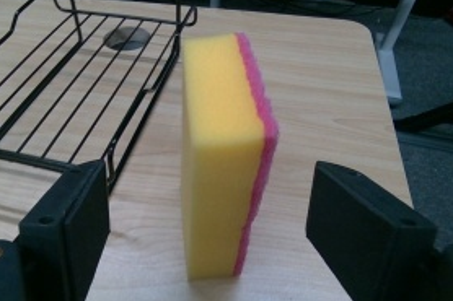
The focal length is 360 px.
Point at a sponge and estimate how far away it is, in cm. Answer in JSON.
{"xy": [227, 150], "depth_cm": 12.2}
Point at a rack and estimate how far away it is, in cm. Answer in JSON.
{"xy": [48, 93], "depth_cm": 31.5}
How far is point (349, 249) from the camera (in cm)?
8.3
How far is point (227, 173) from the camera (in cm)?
13.0
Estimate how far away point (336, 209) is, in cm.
8.9
